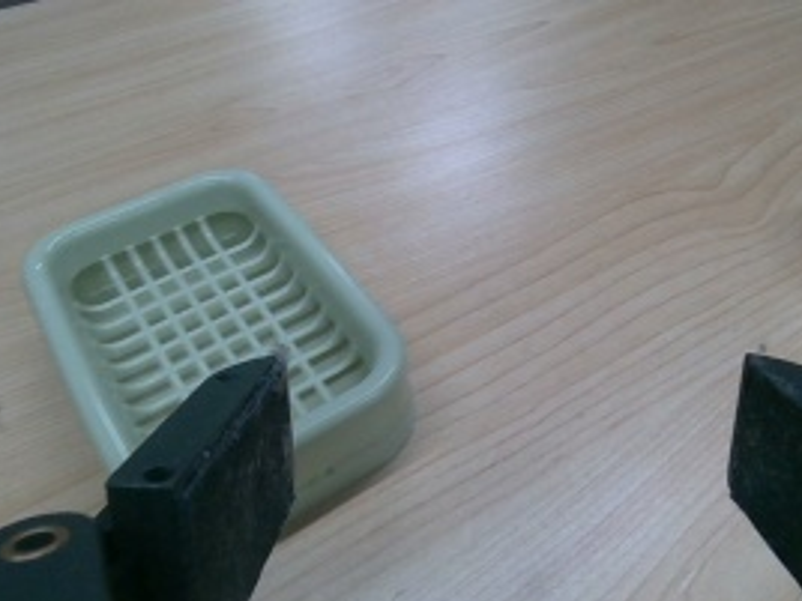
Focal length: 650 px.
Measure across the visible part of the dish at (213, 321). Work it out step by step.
Physical size ≈ 8.4 cm
Edge pixels: (85, 426), (360, 288)
Size in pixels = √((360 − 85)² + (426 − 288)²) = 308 px
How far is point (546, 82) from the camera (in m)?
0.333
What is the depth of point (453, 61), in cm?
34.5
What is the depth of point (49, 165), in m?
0.288
